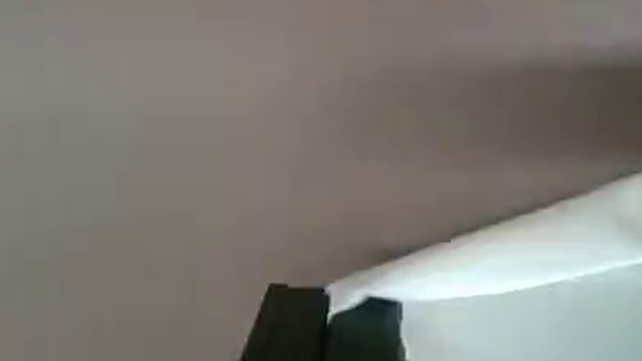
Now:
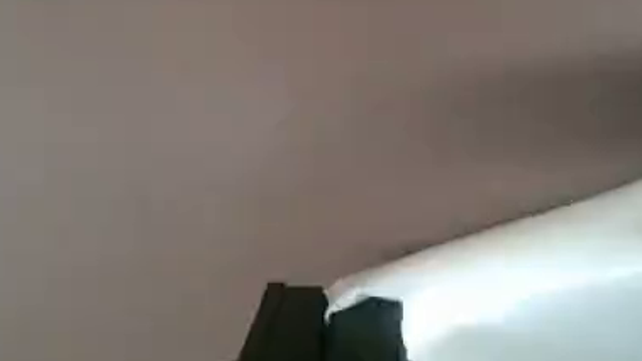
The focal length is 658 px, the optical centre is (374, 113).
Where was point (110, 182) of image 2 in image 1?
[9, 77]
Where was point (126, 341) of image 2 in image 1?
[16, 229]
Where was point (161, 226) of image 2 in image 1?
[54, 119]
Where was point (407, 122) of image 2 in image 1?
[277, 25]
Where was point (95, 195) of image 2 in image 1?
out of view
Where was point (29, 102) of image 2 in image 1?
out of view
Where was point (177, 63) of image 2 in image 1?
out of view
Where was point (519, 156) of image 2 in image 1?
[369, 59]
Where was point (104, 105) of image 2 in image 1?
[6, 3]
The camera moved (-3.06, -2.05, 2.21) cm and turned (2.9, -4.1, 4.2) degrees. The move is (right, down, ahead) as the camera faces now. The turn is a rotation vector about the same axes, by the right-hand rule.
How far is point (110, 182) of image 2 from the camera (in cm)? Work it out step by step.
Match in image 1: (9, 77)
Lens distortion: small
With the camera's turn undone = (9, 77) rotated by (-2.9, 4.1, -4.2) degrees = (68, 135)
Parallax in y = 135 - 182 = -47 px
Pixels from centre = 135 - 113 = 22 px
Depth = (focal length * move down - pixels from centre * move ahead) / parallax = (658 * (-2.05) - 22 * 2.21) / (-47) = (-1348.9 - 48.62) / (-47) = -1397.52 / (-47) = 29.7 cm
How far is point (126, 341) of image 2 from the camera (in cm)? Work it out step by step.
Match in image 1: (16, 229)
Lens distortion: small
With the camera's turn undone = (16, 229) rotated by (-2.9, 4.1, -4.2) degrees = (82, 283)
Parallax in y = 283 - 341 = -58 px
Pixels from centre = 283 - 113 = 170 px
Depth = (focal length * move down - pixels from centre * move ahead) / parallax = (658 * (-2.05) - 170 * 2.21) / (-58) = (-1348.9 - 375.7) / (-58) = -1724.6 / (-58) = 29.7 cm
